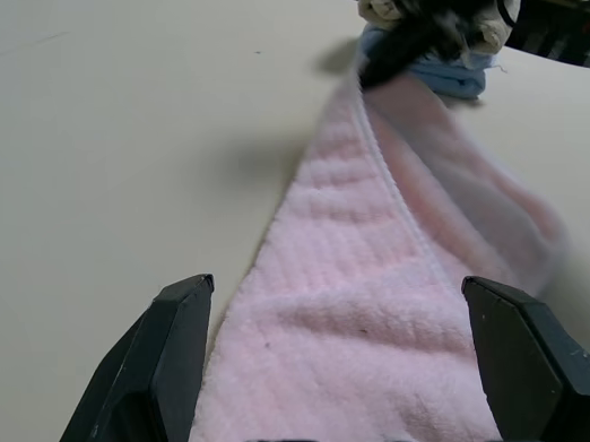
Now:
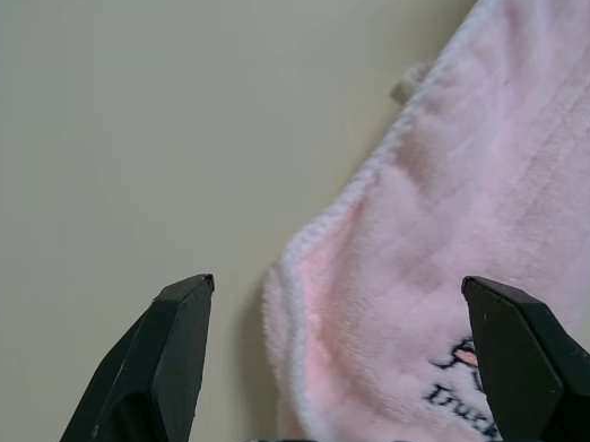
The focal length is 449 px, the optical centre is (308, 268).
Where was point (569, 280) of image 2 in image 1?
[280, 408]
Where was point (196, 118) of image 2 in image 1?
out of view
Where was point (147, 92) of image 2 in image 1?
out of view
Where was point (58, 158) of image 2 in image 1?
out of view
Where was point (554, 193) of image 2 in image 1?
[269, 329]
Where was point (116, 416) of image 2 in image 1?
on the gripper
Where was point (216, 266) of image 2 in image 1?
out of view
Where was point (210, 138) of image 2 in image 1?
out of view
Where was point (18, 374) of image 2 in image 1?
out of view
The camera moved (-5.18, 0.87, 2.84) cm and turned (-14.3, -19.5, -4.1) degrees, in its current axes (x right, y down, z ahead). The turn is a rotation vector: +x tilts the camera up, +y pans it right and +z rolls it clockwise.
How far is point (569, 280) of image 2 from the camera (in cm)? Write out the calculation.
Same point in image 1: (280, 408)
Lens distortion: small
With the camera's turn undone = (280, 408) rotated by (14.3, 19.5, 4.1) degrees = (429, 297)
Disparity in x = 429 - 569 = -140 px
Pixels from centre = 429 - 308 = 121 px
Depth = (focal length * move right - pixels from centre * move ahead) / disparity = (449 * (-5.18) - 121 * 2.84) / (-140) = (-2325.82 - 343.64) / (-140) = -2669.46 / (-140) = 19.1 cm
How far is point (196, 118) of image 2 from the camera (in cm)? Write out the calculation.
Same point in image 1: out of view, so can't triangulate
Depth ~ 27.3 cm
